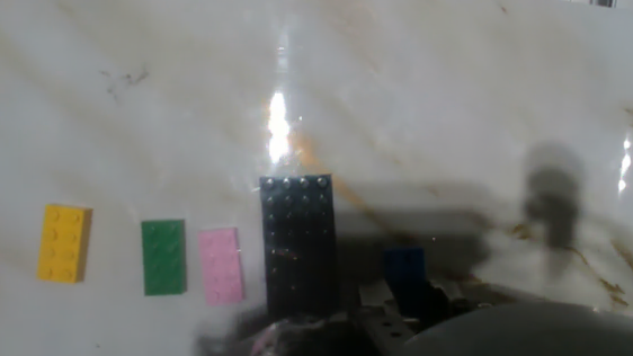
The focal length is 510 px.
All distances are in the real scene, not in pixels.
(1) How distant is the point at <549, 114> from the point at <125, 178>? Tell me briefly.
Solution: Somewhere around 19.1 cm.
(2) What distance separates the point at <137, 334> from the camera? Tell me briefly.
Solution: About 22.4 cm from the camera.
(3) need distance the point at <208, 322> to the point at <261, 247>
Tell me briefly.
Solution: Around 4.1 cm.
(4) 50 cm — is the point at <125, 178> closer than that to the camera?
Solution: yes
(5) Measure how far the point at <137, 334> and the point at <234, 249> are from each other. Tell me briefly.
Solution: About 5.7 cm, straight-line.
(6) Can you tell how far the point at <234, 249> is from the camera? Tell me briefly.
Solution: The point at <234, 249> sits about 21.9 cm away.
